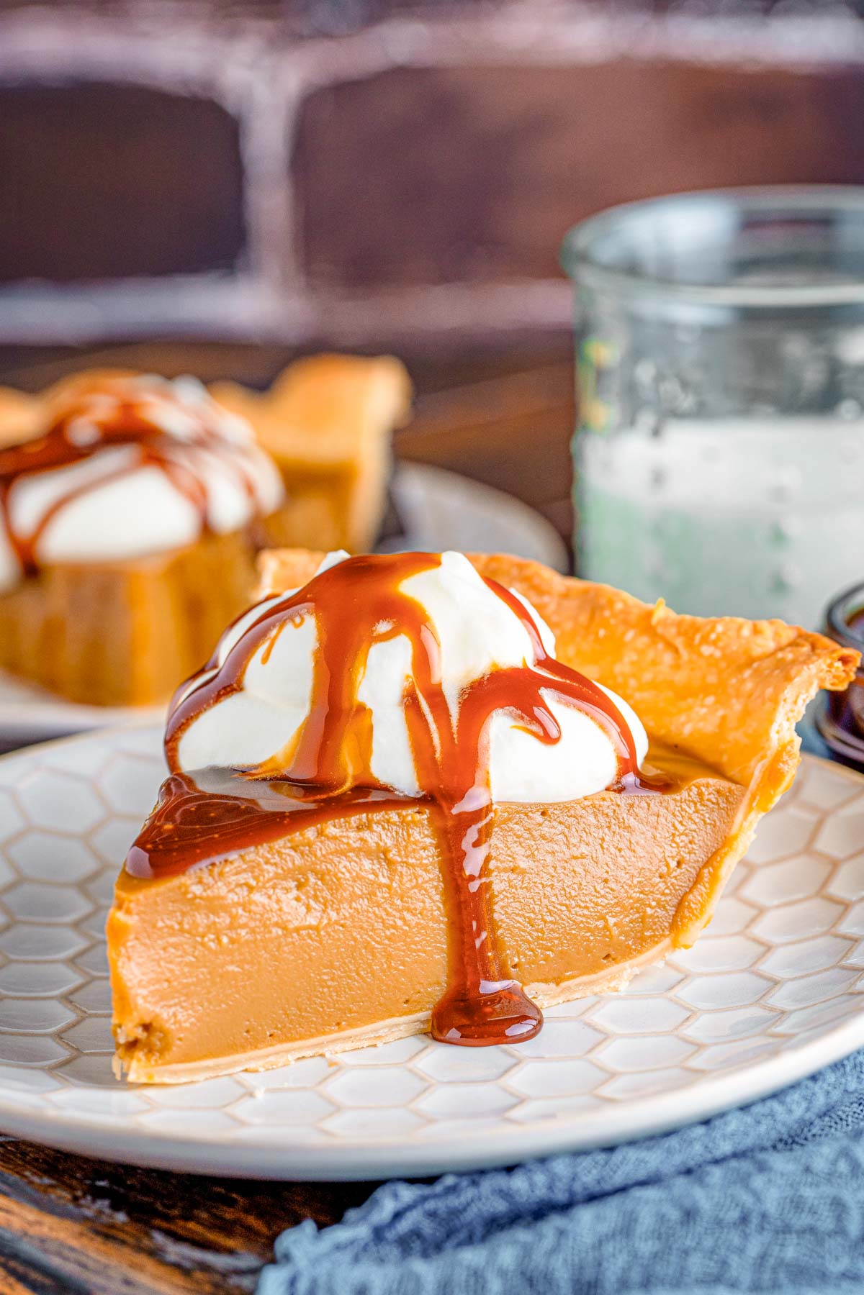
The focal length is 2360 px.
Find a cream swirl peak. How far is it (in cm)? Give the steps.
Position in the image: (393, 697)
Edge pixels: (194, 678), (630, 709)
Size in pixels = √((630 − 194)² + (709 − 678)²) = 437 px
Actual size ≈ 7.2 cm
Distance = focal length × actual size ÷ size in pixels = 2360 × 7.2 ÷ 437 = 38.9 cm
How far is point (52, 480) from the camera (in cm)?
56.2
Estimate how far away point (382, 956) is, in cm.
39.3
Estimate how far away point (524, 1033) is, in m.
0.382
